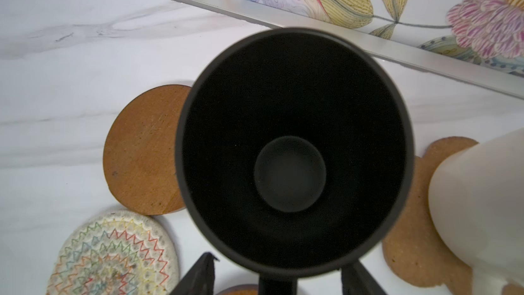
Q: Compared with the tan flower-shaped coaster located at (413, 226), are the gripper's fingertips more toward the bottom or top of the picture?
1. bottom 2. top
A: 1. bottom
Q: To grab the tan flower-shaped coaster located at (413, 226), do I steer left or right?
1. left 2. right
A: 2. right
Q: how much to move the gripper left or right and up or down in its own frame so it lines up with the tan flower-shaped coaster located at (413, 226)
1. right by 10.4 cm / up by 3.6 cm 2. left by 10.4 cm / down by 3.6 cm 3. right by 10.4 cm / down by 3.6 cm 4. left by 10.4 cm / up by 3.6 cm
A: 3. right by 10.4 cm / down by 3.6 cm
